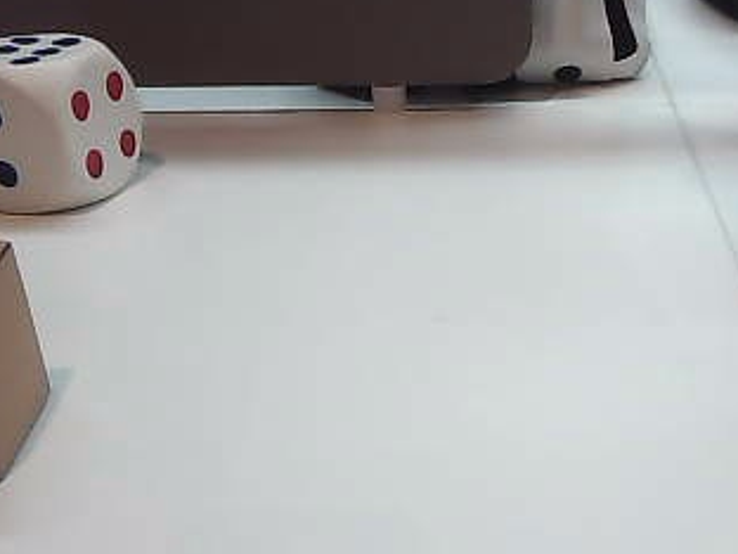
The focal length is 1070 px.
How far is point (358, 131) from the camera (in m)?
0.72
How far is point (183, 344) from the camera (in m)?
0.47
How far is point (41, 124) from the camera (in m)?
0.57
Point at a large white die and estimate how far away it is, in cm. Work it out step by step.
Position in the image: (36, 110)
Opposite edges: (37, 34), (37, 211)
Size in pixels = 211 − 34 = 177 px
Actual size ≈ 10.2 cm
Distance = focal length × actual size / size in pixels = 1070 × 10.2 / 177 = 61.7 cm
